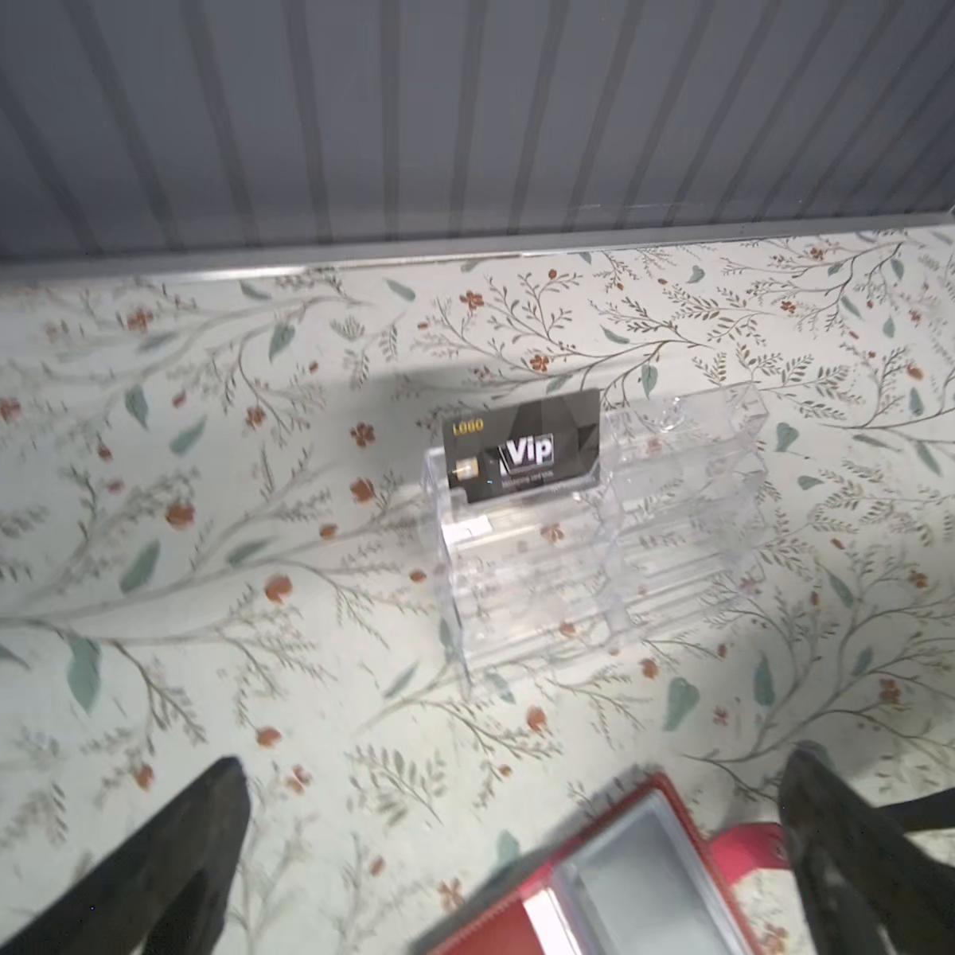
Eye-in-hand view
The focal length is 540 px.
### Which way should the red card holder at [750, 847] slide to get closer to the centre of the photo, left or right?
A) right
B) left
B

### Would someone who claims the red card holder at [750, 847] lies left of the image centre be mistaken?
A) no
B) yes
B

